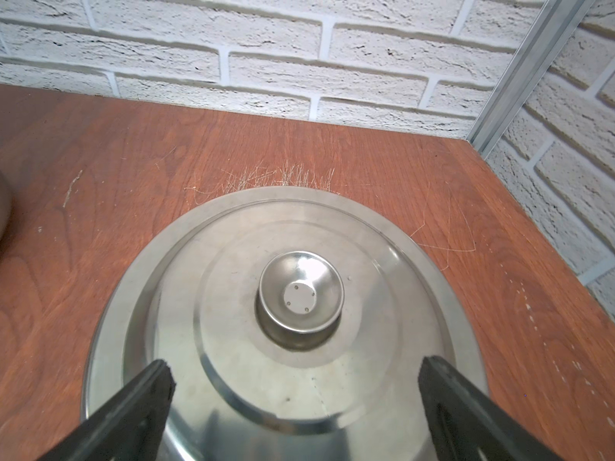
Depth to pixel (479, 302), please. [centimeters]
roughly 20.7 cm
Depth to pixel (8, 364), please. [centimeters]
roughly 14.2 cm
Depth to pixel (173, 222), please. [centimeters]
roughly 21.3 cm
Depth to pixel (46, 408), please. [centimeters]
roughly 13.2 cm
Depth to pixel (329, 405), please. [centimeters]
roughly 13.5 cm
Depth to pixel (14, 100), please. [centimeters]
roughly 31.5 cm
